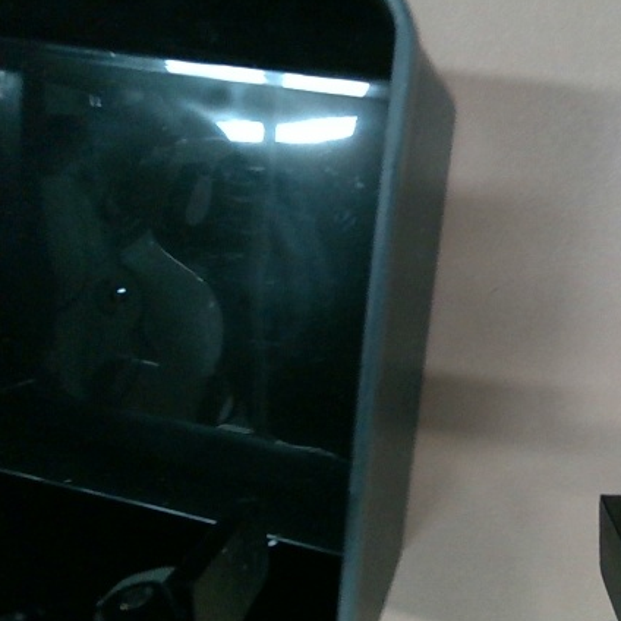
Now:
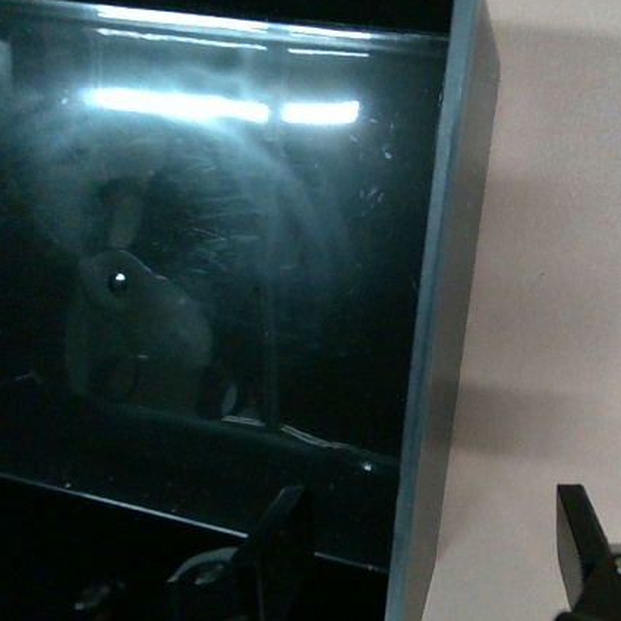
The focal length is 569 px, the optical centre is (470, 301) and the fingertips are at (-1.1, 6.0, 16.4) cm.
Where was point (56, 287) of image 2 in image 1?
[60, 299]
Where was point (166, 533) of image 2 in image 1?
[156, 523]
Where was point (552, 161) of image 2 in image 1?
[503, 190]
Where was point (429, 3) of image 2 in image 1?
[381, 57]
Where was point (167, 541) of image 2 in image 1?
[157, 529]
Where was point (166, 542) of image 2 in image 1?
[156, 531]
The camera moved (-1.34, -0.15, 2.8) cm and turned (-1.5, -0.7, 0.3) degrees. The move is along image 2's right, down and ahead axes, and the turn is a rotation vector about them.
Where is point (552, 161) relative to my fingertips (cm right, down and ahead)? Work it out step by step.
Match in image 1: (503, 190)
Lens distortion: small
Corrected for the turn = (503, 190) rotated by (1.5, 0.7, -0.3) degrees = (510, 174)
Disparity in x = 510 - 552 = -42 px
Pixels from centre = 510 - 470 = 40 px
Depth = (focal length * move right - pixels from centre * move ahead) / disparity = (569 * (-1.34) - 40 * 2.8) / (-42) = (-762.46 - 112) / (-42) = -874.46 / (-42) = 20.8 cm
Right of the camera = (x - centre x) * depth / focal length = (552 - 470) * 20.8 / 569 = 3.0 cm
Down from the camera = (y - centre y) * depth / focal length = (161 - 301) * 20.8 / 569 = -5.1 cm
From the fingertips = (right, down, depth) - fingertips = (3.0, -5.1, 20.8) - (-1.1, 6.0, 16.4) = (4.1, -11.1, 4.4) cm
Between the fingers? no
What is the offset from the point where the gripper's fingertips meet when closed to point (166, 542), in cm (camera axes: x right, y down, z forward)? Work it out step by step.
Match in image 1: (156, 531)
Lens distortion: small
Corrected for the turn = (156, 531) rotated by (1.5, 0.7, -0.3) degrees = (169, 514)
Disparity in y = 514 - 542 = -28 px
Pixels from centre = 514 - 301 = 213 px
Depth = (focal length * move down - pixels from centre * move ahead) / disparity = (569 * (-0.15) - 213 * 2.8) / (-28) = (-85.35 - 596.4) / (-28) = -681.75 / (-28) = 24.3 cm
Right of the camera ≈ -13.2 cm
Down from the camera ≈ 10.5 cm
From the fingertips = (right, down, depth) - fingertips = (-13.2, 10.5, 24.3) - (-1.1, 6.0, 16.4) = (-12.1, 4.5, 7.9) cm
Between the fingers? no
